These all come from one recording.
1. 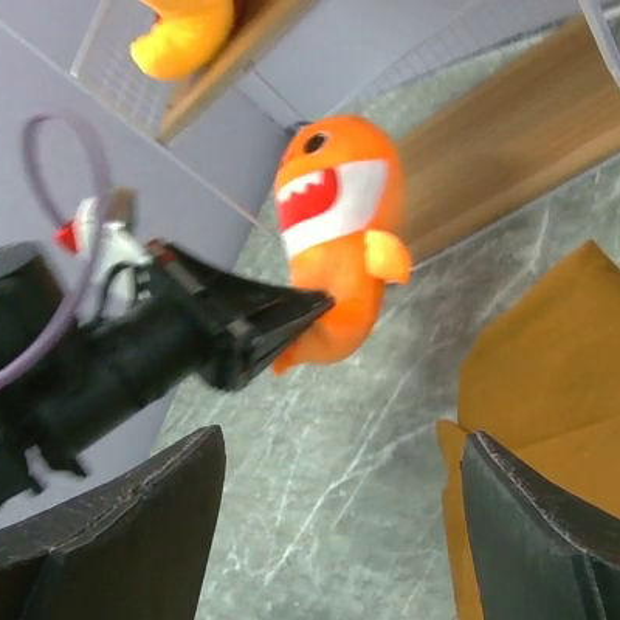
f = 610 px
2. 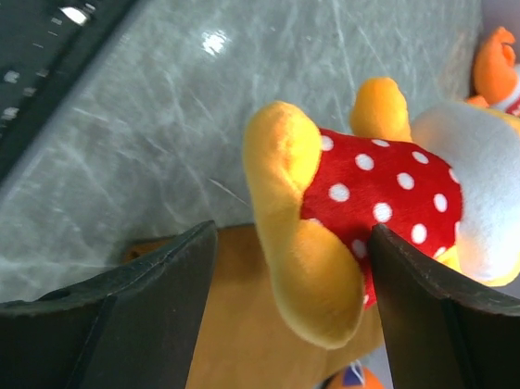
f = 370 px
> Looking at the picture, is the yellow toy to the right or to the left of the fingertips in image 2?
right
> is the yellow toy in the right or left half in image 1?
left
